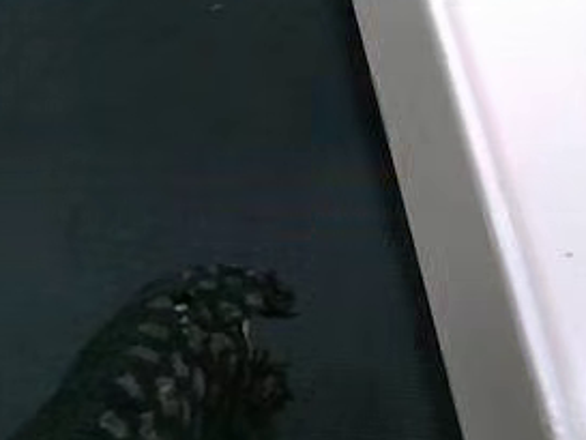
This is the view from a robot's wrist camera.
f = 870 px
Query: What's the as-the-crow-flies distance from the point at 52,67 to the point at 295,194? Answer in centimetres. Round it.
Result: 4 cm.
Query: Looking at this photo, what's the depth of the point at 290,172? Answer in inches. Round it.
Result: 6 in.
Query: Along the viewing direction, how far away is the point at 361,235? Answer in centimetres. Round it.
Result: 14 cm.
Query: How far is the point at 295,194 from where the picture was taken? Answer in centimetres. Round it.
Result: 14 cm.
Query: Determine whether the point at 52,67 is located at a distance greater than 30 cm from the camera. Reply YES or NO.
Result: NO.
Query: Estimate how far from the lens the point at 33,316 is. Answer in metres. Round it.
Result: 0.12 m.
